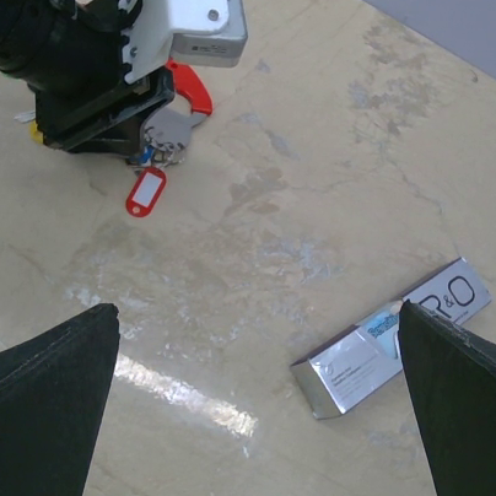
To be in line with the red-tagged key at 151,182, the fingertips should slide nine centimetres to the left.
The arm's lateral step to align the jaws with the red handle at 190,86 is seven centimetres to the left.
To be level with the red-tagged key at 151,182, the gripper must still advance twenty-three centimetres.
